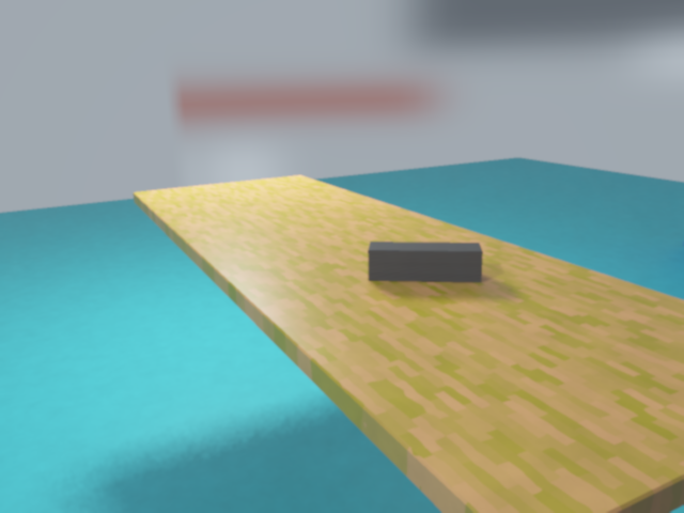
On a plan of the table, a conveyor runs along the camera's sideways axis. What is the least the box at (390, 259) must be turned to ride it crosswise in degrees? around 83°
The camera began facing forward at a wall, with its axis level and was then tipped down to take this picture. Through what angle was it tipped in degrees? around 17°
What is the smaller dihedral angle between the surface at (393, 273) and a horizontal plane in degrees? around 90°
